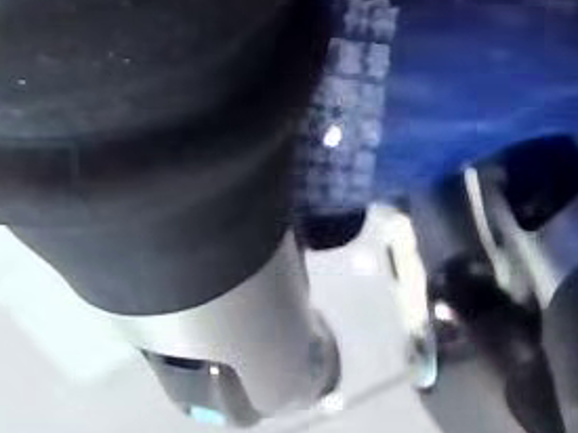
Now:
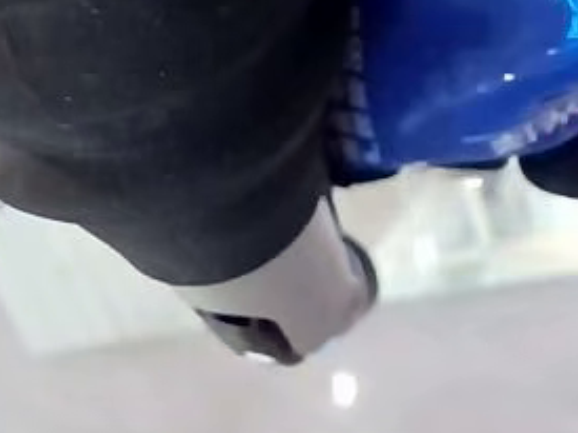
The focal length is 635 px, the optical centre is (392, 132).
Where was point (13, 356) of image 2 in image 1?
[56, 368]
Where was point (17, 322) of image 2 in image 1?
[53, 340]
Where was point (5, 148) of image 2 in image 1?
on the gripper
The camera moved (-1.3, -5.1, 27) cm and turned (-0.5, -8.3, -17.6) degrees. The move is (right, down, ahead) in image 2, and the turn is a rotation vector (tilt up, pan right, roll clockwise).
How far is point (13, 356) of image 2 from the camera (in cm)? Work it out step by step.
In image 1: (56, 368)
Lens distortion: small
With the camera's turn undone = (56, 368) rotated by (0.5, 8.3, 17.6) degrees = (116, 255)
Parallax in x = 116 - 13 = 103 px
Pixels from centre = 116 - 392 = -276 px
Depth = (focal length × move right - pixels from centre × move ahead) / parallax = (635 × (-1.3) - (-276) × 27) / 103 = (-825.5 - (-7452)) / 103 = 6626.5 / 103 = 64.3 cm
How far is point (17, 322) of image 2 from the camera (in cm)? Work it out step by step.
In image 1: (53, 340)
Lens distortion: small
With the camera's turn undone = (53, 340) rotated by (0.5, 8.3, 17.6) degrees = (121, 229)
Parallax in x = 121 - 17 = 104 px
Pixels from centre = 121 - 392 = -271 px
Depth = (focal length × move right - pixels from centre × move ahead) / parallax = (635 × (-1.3) - (-271) × 27) / 104 = (-825.5 - (-7317)) / 104 = 6491.5 / 104 = 62.4 cm
